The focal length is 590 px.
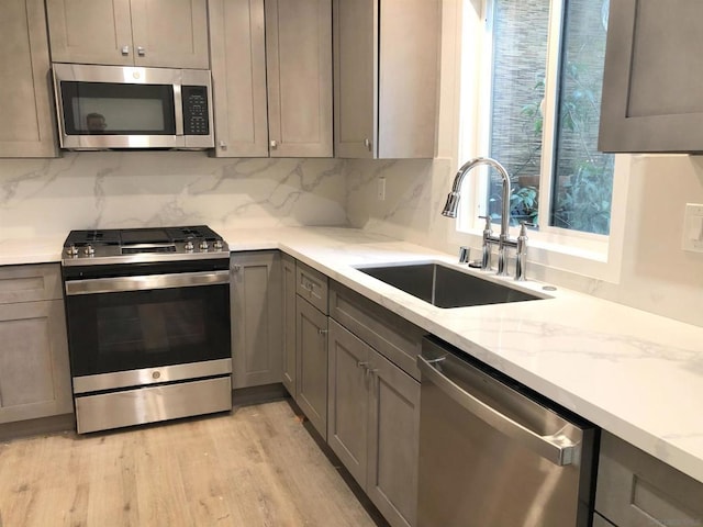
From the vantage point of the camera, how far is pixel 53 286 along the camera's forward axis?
2.62m

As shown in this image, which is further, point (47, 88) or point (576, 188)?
point (47, 88)

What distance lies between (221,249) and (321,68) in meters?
1.11

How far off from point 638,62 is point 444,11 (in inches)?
61.9

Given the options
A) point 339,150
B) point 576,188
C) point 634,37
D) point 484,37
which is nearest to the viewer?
point 634,37

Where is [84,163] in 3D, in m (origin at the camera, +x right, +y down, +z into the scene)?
(-1.42, -0.53, 3.12)

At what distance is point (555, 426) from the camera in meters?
1.16

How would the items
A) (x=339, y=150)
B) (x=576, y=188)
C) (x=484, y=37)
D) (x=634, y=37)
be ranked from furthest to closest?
(x=339, y=150) → (x=484, y=37) → (x=576, y=188) → (x=634, y=37)

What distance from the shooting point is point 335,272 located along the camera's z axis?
88.0 inches

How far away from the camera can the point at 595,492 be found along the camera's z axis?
3.64 feet

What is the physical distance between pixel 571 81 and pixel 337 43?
4.54ft

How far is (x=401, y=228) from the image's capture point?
302 cm

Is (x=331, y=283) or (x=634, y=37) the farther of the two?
(x=331, y=283)

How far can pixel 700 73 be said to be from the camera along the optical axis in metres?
1.07

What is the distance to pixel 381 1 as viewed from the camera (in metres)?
2.54

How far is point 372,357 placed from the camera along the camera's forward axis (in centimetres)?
202

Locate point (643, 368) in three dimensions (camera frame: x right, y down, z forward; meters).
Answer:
(0.61, 0.22, 1.23)

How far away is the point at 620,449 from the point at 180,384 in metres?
2.26

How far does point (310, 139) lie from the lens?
124 inches

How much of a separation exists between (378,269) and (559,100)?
93 centimetres

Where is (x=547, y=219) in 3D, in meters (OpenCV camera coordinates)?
(0.73, -0.17, 2.20)

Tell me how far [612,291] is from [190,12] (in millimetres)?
2309

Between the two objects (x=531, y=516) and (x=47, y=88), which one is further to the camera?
(x=47, y=88)
